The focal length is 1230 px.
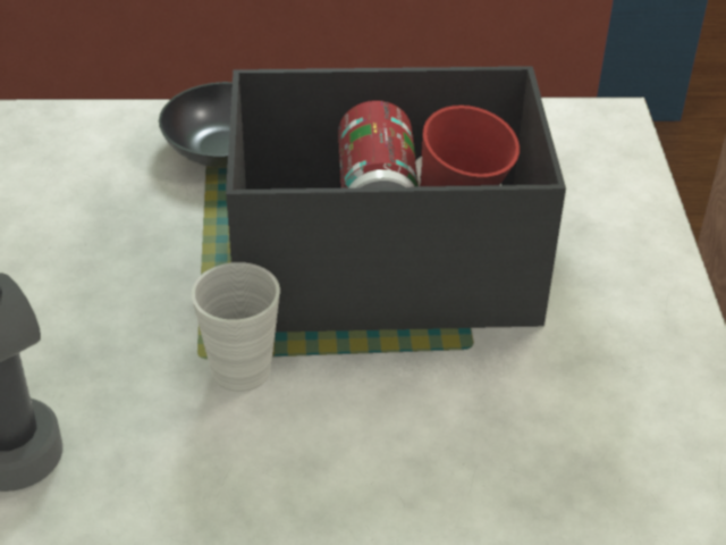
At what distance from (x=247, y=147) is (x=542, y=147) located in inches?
12.31

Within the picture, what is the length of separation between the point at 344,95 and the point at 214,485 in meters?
0.422

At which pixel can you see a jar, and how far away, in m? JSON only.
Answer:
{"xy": [377, 148], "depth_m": 1.138}

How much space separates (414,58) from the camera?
1.754m

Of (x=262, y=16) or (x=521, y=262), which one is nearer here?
(x=521, y=262)

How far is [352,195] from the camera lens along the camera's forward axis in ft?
3.541

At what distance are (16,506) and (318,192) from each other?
36.9 cm

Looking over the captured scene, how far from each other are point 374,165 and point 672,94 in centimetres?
186.0

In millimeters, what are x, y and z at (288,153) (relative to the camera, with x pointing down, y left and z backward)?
(-124, 78, -1285)

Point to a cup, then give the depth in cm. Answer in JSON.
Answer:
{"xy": [238, 340], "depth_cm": 107.1}

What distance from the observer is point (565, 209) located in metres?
1.336

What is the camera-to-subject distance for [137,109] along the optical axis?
4.807 feet

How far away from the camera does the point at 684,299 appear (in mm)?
1231

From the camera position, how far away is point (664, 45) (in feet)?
8.952

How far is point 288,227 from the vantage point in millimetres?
1100

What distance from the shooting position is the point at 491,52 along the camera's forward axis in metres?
1.752

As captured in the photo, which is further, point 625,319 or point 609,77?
point 609,77

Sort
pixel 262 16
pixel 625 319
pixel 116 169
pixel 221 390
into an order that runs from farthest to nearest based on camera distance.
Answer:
1. pixel 262 16
2. pixel 116 169
3. pixel 625 319
4. pixel 221 390

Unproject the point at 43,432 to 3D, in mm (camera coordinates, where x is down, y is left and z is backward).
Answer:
(135, 271, -1042)
